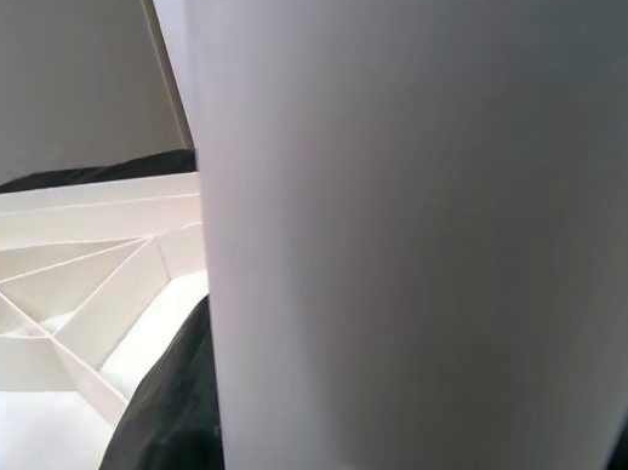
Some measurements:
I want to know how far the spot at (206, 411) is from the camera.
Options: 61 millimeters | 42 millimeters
61 millimeters
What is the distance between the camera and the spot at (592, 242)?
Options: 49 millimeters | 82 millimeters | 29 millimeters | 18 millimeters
49 millimeters
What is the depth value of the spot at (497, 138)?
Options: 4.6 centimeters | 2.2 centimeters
4.6 centimeters
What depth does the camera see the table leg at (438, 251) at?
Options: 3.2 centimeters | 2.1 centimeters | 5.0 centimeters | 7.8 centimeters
5.0 centimeters
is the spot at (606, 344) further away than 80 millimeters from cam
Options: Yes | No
No
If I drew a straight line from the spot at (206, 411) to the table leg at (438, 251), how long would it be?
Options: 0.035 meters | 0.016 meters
0.035 meters
